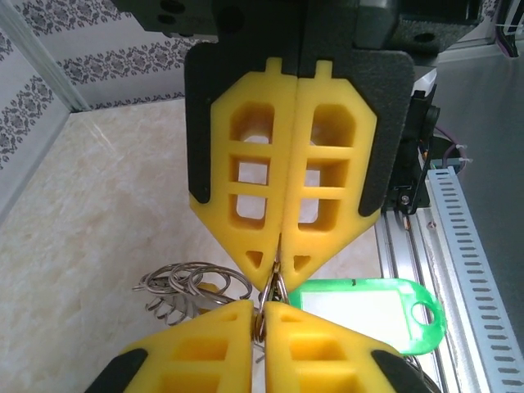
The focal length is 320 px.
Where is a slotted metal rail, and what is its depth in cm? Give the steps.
Pixel: (466, 246)
Opposite edges: (460, 287), (493, 276)
Span in the image = sqrt((493 - 460)**2 + (287 - 276)**2) = 35 px
Physical span ~ 4.2 cm
Depth = focal length * physical span / span in the image = 320 * 4.2 / 35 = 38.4 cm
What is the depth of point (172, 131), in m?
0.70
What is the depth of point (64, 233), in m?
0.59
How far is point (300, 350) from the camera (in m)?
0.07
